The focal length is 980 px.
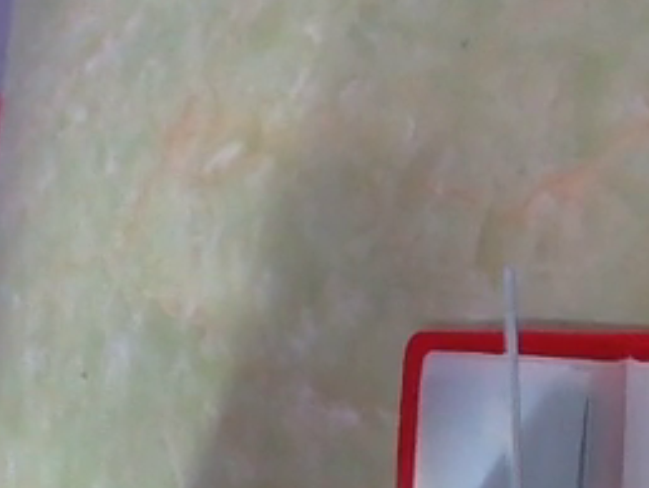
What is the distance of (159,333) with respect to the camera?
395mm

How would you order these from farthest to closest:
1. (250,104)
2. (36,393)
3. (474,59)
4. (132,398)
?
1. (36,393)
2. (132,398)
3. (250,104)
4. (474,59)

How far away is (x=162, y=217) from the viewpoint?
40.6 centimetres

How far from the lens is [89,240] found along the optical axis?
474 millimetres

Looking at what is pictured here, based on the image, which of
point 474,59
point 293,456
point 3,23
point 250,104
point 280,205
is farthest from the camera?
point 3,23

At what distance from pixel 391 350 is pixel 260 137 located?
0.110m

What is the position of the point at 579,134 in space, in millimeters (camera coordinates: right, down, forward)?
(57, -25, 218)

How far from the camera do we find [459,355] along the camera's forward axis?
0.230m

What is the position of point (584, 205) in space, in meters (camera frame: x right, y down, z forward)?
(0.058, -0.009, 0.213)

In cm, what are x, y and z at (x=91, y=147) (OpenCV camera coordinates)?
(-10.5, -4.3, 48.6)

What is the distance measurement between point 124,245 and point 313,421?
0.555 feet

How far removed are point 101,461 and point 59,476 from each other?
0.170ft

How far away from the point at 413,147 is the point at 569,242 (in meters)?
0.068

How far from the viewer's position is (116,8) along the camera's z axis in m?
0.482

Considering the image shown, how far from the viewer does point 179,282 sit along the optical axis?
385 mm

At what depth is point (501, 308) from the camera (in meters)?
0.231

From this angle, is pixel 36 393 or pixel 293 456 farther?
pixel 36 393

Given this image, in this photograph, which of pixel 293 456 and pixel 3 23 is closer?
pixel 293 456

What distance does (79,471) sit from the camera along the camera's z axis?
0.449m

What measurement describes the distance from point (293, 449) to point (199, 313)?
0.269 feet

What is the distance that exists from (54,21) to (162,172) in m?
0.184

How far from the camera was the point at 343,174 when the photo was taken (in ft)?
0.980
